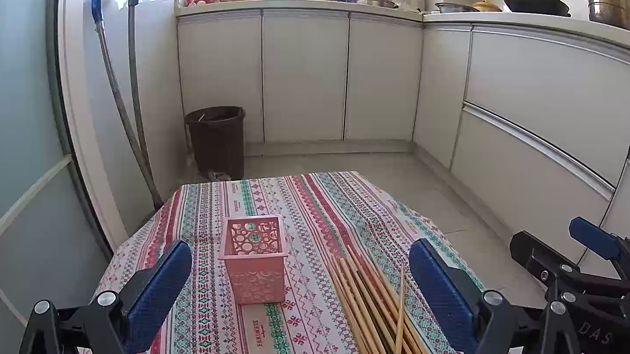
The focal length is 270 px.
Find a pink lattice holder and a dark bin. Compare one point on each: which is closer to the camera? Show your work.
Pink lattice holder: pixel (254, 246), depth ≈ 36.5 cm
Dark bin: pixel (215, 128), depth ≈ 98.8 cm
Depths: 36.5 < 98.8
Answer: pink lattice holder
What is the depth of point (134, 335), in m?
0.06
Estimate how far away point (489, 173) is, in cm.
81.6
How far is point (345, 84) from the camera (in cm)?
124.7
